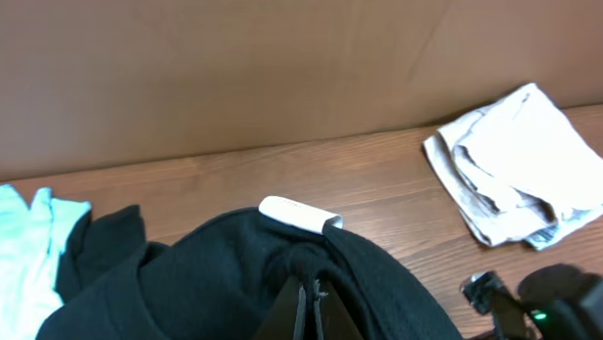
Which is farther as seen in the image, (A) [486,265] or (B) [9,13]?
(A) [486,265]

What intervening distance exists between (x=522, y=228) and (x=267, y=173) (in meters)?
0.479

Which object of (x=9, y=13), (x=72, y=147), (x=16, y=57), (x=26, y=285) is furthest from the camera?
(x=72, y=147)

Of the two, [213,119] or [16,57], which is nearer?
[16,57]

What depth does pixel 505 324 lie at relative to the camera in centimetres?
34.4

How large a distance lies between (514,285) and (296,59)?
0.531 meters

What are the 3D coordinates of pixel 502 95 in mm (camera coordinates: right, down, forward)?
(427, -158, 691)

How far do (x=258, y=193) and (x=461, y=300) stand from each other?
41.0 centimetres

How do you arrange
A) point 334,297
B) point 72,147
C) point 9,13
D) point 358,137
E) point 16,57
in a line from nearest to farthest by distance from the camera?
point 334,297 < point 9,13 < point 16,57 < point 72,147 < point 358,137

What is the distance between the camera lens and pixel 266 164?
0.690m

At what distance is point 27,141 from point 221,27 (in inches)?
16.44

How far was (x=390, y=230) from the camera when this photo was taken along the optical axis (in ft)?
2.019

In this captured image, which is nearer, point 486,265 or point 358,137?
point 486,265

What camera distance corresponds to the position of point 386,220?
2.052 ft

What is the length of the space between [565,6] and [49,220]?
36.67 inches

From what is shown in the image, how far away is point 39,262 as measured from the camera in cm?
55.2

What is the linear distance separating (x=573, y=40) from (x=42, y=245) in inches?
39.05

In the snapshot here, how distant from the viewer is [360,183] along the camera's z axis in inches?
26.26

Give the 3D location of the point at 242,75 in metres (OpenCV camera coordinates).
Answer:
(-0.090, -0.144, 0.508)

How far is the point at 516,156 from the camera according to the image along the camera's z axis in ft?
2.006

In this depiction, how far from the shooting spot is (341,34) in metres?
0.467

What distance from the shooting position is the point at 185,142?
25.48 inches

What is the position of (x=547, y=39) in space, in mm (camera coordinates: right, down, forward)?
(423, -225, 557)
